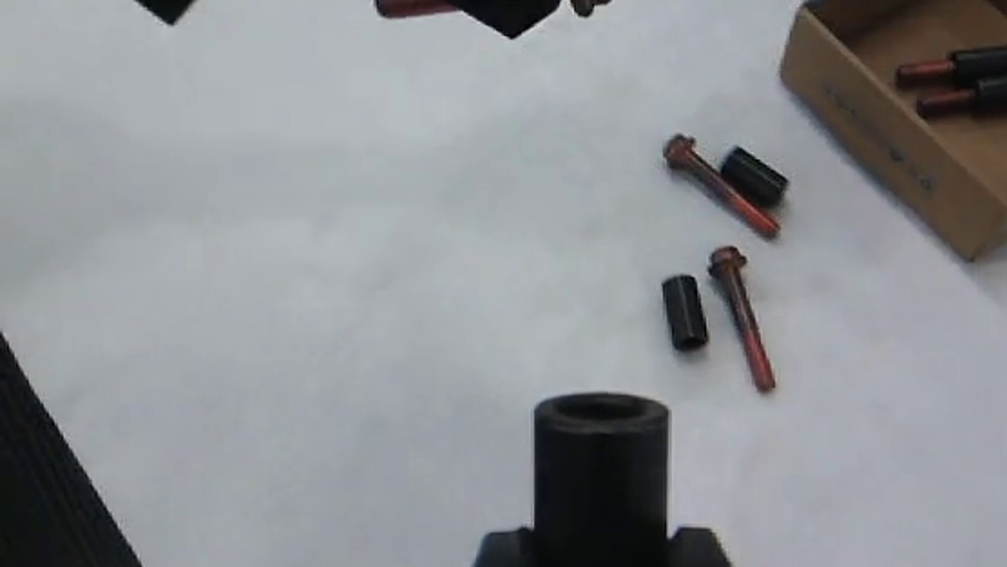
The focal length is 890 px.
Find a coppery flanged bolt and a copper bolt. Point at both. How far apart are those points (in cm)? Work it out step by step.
Coppery flanged bolt: at (727, 259), depth ~ 44.5 cm
Copper bolt: at (681, 158), depth ~ 47.8 cm
Offset across the image ~ 6.0 cm
Depth offset = 47.8 - 44.5 = 3.3 cm
Straight-line distance = sqrt(offset across the image**2 + depth offset**2) = sqrt(6.0**2 + 3.3**2) = 6.8 cm
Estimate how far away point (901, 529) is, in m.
0.402
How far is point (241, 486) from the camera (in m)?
0.410
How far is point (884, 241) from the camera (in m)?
0.469
